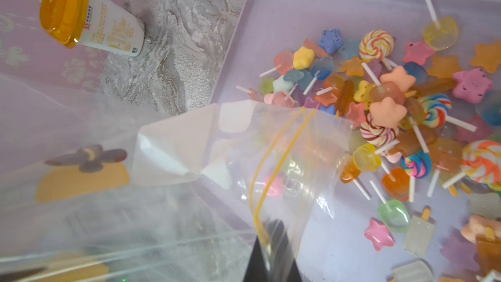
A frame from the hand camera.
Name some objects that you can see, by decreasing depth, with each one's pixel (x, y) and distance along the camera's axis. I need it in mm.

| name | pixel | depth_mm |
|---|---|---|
| star-shaped charm | [266, 87] | 234 |
| star-shaped charm | [328, 98] | 191 |
| star-shaped charm | [353, 67] | 190 |
| star-shaped charm | [356, 113] | 178 |
| swirl lollipop charm | [378, 44] | 176 |
| star-shaped charm | [378, 234] | 176 |
| star-shaped charm | [418, 52] | 170 |
| star-shaped charm | [442, 67] | 162 |
| popsicle charm | [420, 233] | 162 |
| star-shaped charm | [399, 76] | 160 |
| star-shaped charm | [386, 113] | 154 |
| swirl lollipop charm | [419, 165] | 153 |
| swirl lollipop charm | [436, 107] | 153 |
| star-shaped charm | [461, 253] | 149 |
| star-shaped charm | [482, 131] | 144 |

